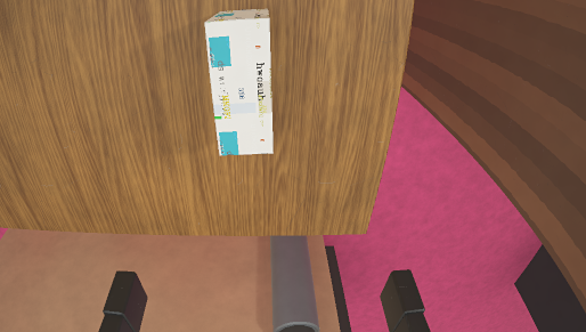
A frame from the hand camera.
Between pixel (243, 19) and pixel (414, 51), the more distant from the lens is pixel (414, 51).
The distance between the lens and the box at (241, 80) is 0.222 metres.
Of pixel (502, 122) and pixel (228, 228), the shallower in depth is pixel (228, 228).
